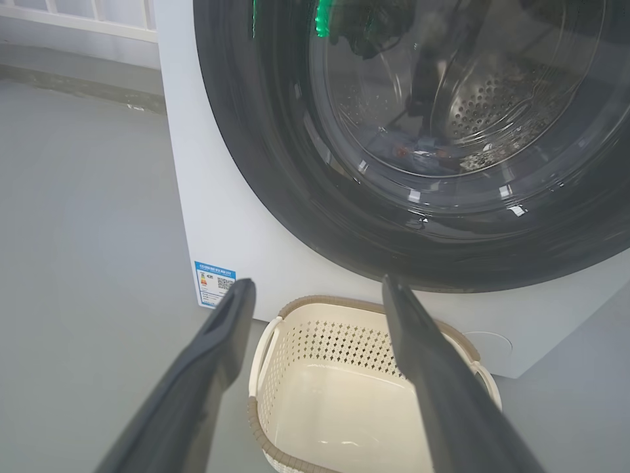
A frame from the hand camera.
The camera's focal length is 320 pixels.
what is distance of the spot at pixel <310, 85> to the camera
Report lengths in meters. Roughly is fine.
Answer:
I'd estimate 0.32 meters.
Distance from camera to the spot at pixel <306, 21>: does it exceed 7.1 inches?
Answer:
Yes
